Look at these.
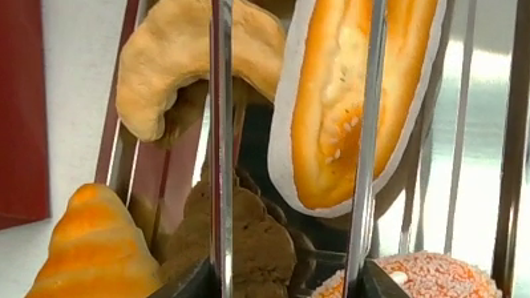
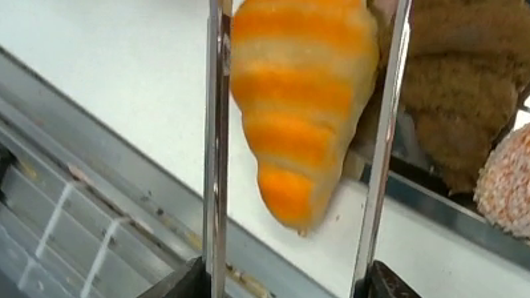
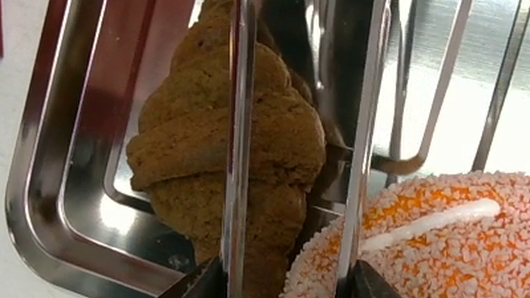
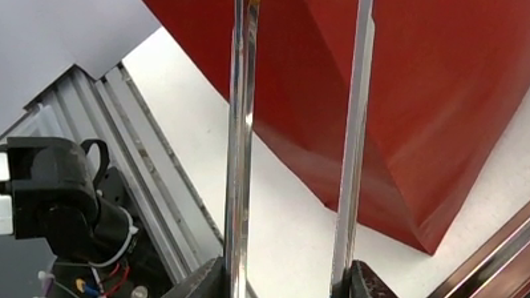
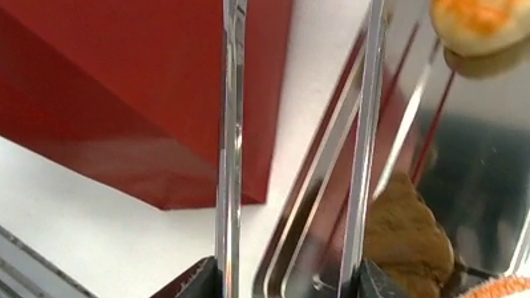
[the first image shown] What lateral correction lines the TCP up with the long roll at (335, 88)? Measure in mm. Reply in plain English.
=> 18 millimeters to the right to line up with the long roll at (335, 88).
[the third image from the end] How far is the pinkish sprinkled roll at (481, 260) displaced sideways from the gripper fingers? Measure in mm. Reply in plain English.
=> Something like 55 millimeters to the right.
